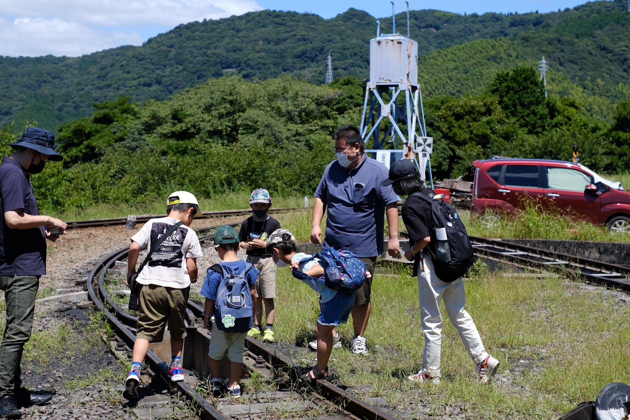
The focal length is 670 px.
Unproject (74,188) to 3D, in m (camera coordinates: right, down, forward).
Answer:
(-8.35, -0.73, 23.31)

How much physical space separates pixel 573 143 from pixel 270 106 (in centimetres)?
2674

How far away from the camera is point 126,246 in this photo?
1456 centimetres

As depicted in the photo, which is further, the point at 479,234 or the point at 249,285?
the point at 479,234

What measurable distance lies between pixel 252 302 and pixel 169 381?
0.97 meters

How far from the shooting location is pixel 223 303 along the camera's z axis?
5.21 meters

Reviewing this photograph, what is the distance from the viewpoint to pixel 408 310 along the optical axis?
28.3 feet

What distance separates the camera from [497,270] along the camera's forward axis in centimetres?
1087

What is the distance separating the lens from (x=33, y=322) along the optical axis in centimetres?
820

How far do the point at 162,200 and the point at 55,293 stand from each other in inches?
537

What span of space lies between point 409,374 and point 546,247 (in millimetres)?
8775

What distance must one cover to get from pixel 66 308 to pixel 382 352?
4.56 metres

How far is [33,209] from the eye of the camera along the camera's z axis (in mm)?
5115

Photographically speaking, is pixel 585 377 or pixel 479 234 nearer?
pixel 585 377

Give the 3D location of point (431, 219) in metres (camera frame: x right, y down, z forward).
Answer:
(0.95, 0.08, 5.48)

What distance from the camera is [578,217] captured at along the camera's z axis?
15.0m

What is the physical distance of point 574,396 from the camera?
5.28 meters

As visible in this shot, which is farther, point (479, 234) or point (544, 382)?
point (479, 234)

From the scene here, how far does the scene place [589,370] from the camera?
5845 mm

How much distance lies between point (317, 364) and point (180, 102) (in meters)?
56.0

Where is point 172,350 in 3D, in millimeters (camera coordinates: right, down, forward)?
(-1213, 1193, 5685)

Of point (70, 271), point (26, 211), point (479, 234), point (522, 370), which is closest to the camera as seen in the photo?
point (26, 211)

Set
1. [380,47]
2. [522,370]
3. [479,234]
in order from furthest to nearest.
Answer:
[380,47]
[479,234]
[522,370]
